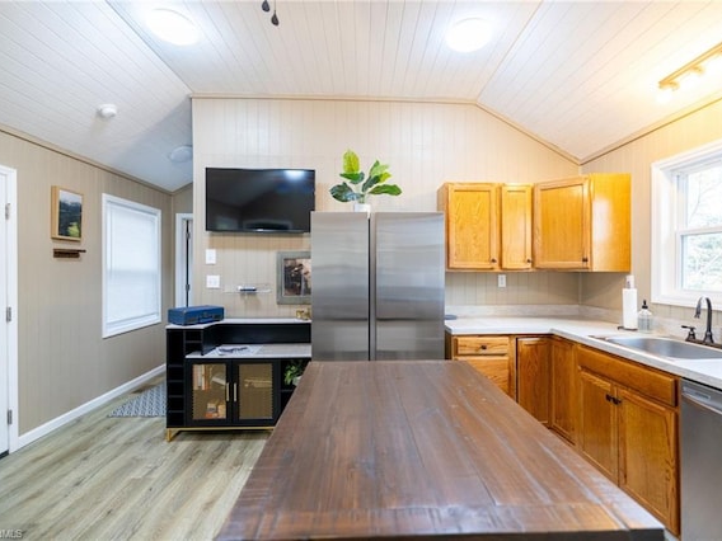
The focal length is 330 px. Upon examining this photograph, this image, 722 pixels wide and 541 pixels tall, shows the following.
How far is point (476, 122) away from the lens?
321 centimetres

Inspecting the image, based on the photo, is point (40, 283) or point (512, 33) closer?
point (512, 33)

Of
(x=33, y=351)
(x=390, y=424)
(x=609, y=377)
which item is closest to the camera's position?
(x=390, y=424)

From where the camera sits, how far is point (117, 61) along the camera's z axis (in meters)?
2.50

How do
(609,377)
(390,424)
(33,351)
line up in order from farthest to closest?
(33,351) → (609,377) → (390,424)

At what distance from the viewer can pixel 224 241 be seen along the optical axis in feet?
10.5

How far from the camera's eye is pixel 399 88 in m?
3.03

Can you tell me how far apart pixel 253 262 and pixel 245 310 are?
18.5 inches

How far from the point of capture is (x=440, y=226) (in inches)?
99.9

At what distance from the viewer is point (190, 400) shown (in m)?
2.74

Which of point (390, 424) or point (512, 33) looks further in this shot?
point (512, 33)

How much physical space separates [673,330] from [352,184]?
2.72 metres

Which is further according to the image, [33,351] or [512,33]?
[33,351]

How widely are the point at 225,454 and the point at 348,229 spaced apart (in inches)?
77.6

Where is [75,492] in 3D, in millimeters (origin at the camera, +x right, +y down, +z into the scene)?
(-1800, 1404, 2153)

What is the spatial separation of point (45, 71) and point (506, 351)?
12.7 feet

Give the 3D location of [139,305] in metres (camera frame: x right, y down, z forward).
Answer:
(-2.69, 0.42, 4.11)

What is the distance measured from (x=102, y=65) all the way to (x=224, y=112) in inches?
36.6

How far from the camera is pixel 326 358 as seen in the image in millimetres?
2554

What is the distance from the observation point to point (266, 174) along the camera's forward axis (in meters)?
3.08

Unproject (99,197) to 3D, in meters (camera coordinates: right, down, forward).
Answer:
(-2.70, -0.76, 3.52)

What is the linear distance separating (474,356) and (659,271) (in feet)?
4.96

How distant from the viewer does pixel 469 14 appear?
2.12 meters
